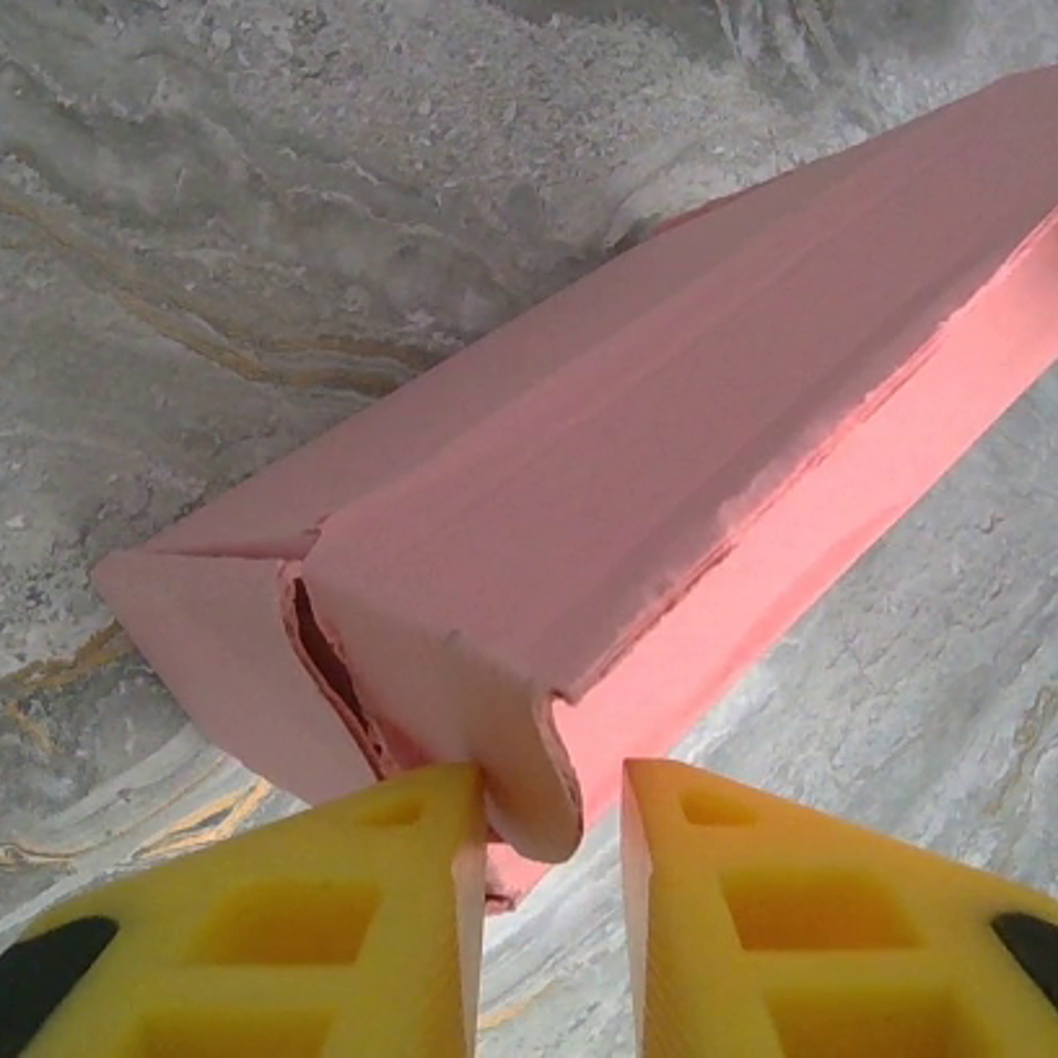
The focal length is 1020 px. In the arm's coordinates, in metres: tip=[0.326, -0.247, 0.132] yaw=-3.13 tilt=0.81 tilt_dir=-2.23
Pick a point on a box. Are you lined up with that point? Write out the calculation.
Box: pixel (732, 436)
Going straight down, the gripper lands at: (550, 820)
Gap right in the picture ≈ 0.010 m
Gap up in the picture ≈ 0.034 m
Picture right, in the arm's axes = (cos(yaw), sin(yaw)) = (cos(-3.13), sin(-3.13)) = (-1.000, -0.012)
Picture up, in the arm's axes = (-sin(yaw), cos(yaw)) = (0.012, -1.000)
Move = gap right * picture right + gap up * picture up = 0.010 * (-1.000, -0.012) + 0.034 * (0.012, -1.000) = (-0.010, -0.034) m
Target = tip + move = (0.326, -0.247) + (-0.010, -0.034) = (0.316, -0.281) m
Length of the move = sqrt((-0.010)^2 + (-0.034)^2) = 0.035 m
Lined up (within 0.02 m)? 0.035 >= 0.02, so no
